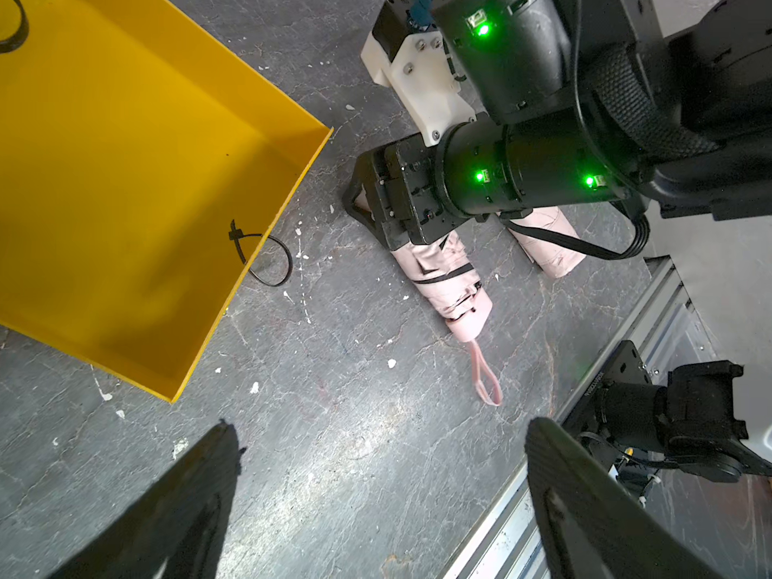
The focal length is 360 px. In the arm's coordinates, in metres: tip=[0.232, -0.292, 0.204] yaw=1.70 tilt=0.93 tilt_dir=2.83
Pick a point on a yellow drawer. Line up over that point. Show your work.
Yellow drawer: at (57, 189)
Going straight down, the gripper lands at: (247, 403)
Offset right in the image ≈ -0.129 m
Offset up in the image ≈ 0.119 m
Image right, in the arm's axes = (cos(yaw), sin(yaw)) = (cos(1.70), sin(1.70)) = (-0.129, 0.992)
Image up, in the arm's axes = (-sin(yaw), cos(yaw)) = (-0.992, -0.129)
Move = offset right * image right + offset up * image up = -0.129 * (-0.129, 0.992) + 0.119 * (-0.992, -0.129) = (-0.101, -0.143) m
Target = tip + move = (0.232, -0.292) + (-0.101, -0.143) = (0.131, -0.435) m
Length of the move = sqrt((-0.101)^2 + (-0.143)^2) = 0.175 m
Lined up before the move (within 0.02 m)? 0.175 >= 0.02, so no
